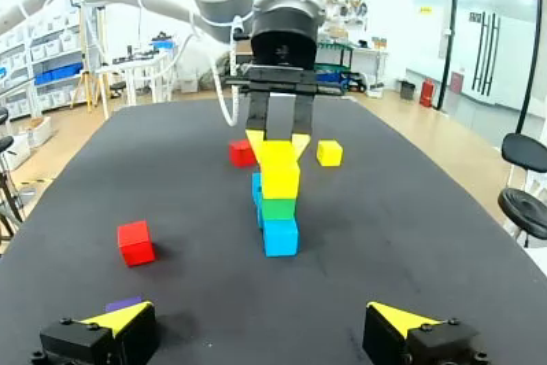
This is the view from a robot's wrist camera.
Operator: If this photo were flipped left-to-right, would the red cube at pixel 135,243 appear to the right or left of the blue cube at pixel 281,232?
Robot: right
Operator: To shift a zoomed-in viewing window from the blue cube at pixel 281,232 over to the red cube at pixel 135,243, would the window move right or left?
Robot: left
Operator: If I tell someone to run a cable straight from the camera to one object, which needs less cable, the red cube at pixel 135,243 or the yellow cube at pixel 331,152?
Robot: the red cube
